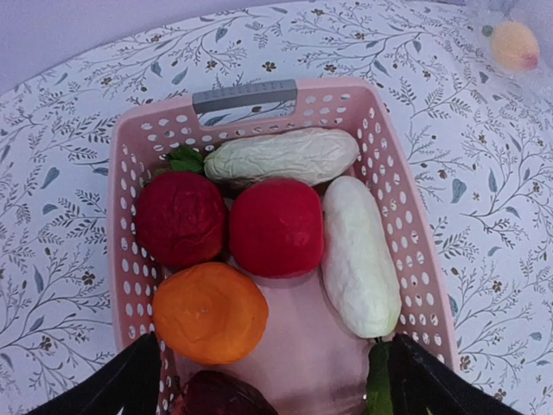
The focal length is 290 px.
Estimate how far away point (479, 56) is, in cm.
36.3
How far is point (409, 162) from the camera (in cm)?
28.7
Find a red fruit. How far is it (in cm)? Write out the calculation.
Position in the image: (275, 222)
Edges: (276, 179), (276, 277)
Apparent size = 277 - 179 = 98 px
True size ~ 6.7 cm
Distance from the camera = focal length * true size / apparent size = 290 * 6.7 / 98 = 19.8 cm
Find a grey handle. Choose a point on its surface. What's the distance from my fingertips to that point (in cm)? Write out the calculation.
Where the fingertips would meet: at (274, 352), depth ~ 9.4 cm
Grey handle: at (275, 91), depth ~ 20.9 cm
Forward = object depth - fingertip depth = 20.9 - 9.4 = 11.5 cm
Right of the fingertips ~ 0.1 cm
Down from the fingertips ~ -13.6 cm
Total distance = sqrt(forward**2 + right**2 + down**2) = sqrt(11.5**2 + 0.1**2 + (-13.6)**2) = 17.8 cm
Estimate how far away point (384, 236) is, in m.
0.23
